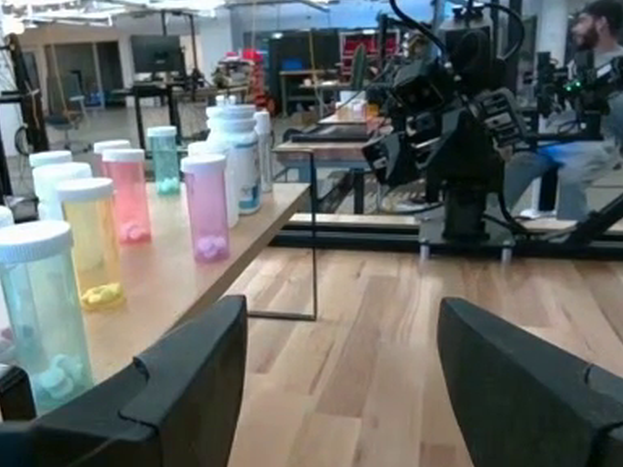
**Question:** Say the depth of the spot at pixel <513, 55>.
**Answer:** approx. 55.4 cm

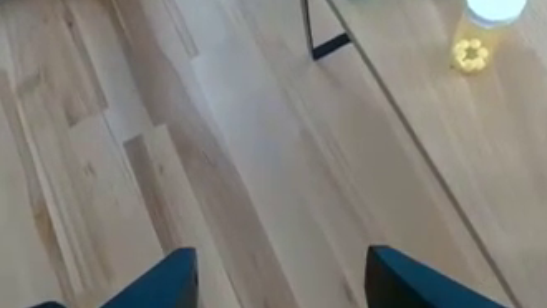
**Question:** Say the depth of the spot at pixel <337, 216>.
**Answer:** approx. 44.8 cm

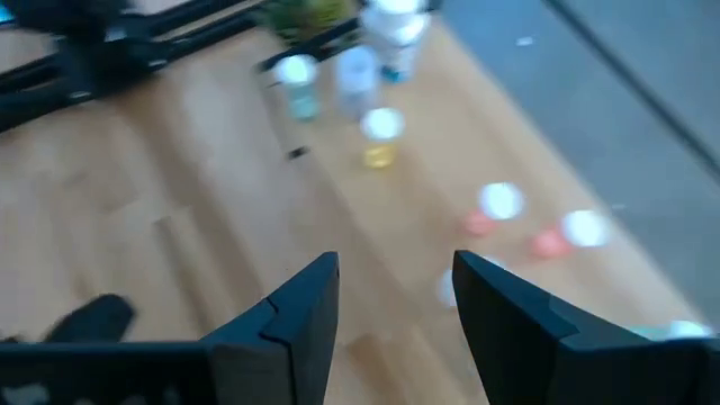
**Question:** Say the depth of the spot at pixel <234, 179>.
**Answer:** approx. 47.6 cm

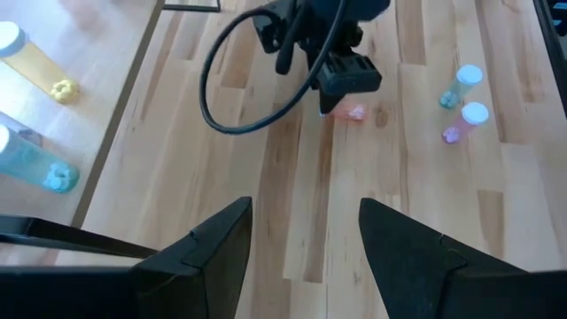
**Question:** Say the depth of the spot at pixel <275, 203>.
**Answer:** approx. 35.3 cm

